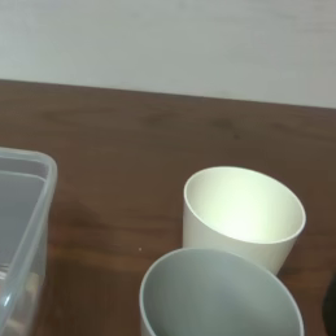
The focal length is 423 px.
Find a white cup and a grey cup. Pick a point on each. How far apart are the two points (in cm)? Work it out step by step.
White cup: at (244, 217), depth ≈ 30.4 cm
Grey cup: at (223, 314), depth ≈ 24.1 cm
Offset across the image ≈ 5.5 cm
Depth offset = 30.4 - 24.1 = 6.3 cm
Total distance = √(offset across the image² + depth offset²) = √(5.5² + 6.3²) = 8.4 cm
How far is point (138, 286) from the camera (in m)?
0.307
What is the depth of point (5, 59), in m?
0.609
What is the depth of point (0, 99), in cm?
56.5
